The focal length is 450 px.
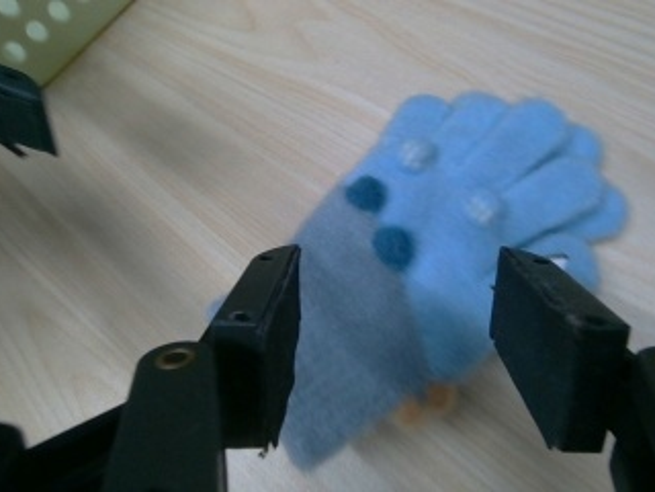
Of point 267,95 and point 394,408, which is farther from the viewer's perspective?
point 267,95

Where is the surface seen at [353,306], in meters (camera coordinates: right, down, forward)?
(0.008, 0.019, 0.139)

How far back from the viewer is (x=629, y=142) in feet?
0.490

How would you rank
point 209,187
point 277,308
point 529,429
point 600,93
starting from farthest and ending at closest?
point 209,187 > point 600,93 > point 529,429 > point 277,308

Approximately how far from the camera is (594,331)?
0.065m

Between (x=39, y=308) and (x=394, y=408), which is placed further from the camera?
(x=39, y=308)

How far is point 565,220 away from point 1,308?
0.236 metres

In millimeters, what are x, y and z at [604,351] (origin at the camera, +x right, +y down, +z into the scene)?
(42, 16, 65)

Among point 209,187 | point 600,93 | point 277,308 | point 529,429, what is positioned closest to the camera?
point 277,308

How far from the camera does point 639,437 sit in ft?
0.191

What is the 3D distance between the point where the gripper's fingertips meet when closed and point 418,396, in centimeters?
4.4

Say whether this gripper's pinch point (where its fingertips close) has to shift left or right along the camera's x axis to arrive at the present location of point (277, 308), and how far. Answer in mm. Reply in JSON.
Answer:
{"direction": "left", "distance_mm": 24}

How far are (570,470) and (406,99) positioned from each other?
143mm

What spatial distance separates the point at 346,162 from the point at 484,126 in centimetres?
5.4

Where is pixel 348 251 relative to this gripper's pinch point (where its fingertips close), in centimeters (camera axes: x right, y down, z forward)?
(-0.8, -0.5, 3.5)

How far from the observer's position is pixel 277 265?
0.093 metres

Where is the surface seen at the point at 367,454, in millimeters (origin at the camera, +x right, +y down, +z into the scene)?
(13, 66, 141)

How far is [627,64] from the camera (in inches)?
6.26

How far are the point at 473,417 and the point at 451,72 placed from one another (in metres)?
0.132

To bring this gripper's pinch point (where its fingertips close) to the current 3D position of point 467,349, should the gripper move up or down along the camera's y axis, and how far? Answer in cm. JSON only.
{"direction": "down", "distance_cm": 2.5}

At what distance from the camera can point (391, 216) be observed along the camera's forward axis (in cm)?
14.9

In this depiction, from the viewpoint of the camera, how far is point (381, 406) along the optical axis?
0.129 m

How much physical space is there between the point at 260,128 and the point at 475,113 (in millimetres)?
92

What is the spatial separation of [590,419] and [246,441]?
0.185ft

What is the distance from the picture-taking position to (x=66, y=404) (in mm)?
179

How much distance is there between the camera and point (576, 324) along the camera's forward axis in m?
0.066
